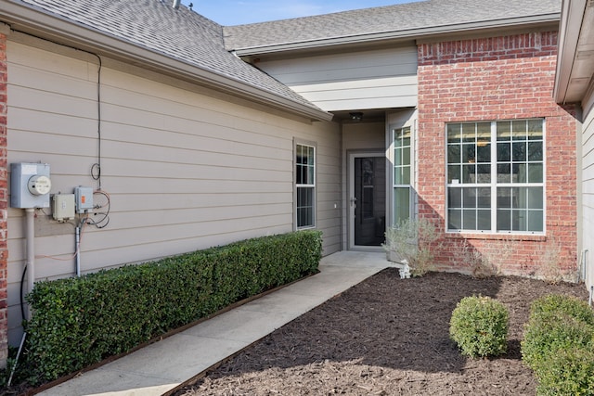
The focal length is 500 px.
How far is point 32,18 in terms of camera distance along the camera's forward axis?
4.03m

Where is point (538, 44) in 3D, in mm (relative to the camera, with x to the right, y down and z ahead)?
(4002, -2535, 8328)

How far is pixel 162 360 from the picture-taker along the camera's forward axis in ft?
14.7

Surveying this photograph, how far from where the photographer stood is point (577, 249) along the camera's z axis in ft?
26.7

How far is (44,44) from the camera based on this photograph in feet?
14.7

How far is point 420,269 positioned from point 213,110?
4.34 metres

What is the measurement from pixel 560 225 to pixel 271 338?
5.61m

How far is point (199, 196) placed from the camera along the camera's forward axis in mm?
6559

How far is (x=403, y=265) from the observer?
28.6 feet

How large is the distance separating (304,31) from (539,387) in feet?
27.6

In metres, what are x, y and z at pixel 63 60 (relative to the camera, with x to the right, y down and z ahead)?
(-2.17, -1.28, 4.68)

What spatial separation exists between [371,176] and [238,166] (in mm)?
4758

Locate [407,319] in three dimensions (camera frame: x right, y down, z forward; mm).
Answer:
(1301, 1426, 5902)

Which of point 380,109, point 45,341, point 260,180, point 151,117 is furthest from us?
point 380,109

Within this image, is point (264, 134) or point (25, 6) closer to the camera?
point (25, 6)

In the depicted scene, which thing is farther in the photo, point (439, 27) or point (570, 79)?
point (439, 27)

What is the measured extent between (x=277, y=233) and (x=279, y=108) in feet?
7.01

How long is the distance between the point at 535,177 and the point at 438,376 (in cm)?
548

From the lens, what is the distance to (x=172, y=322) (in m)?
5.29

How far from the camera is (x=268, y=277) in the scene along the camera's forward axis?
7285mm

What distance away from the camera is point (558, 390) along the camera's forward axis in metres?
3.10

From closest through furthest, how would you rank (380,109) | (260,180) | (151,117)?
(151,117)
(260,180)
(380,109)
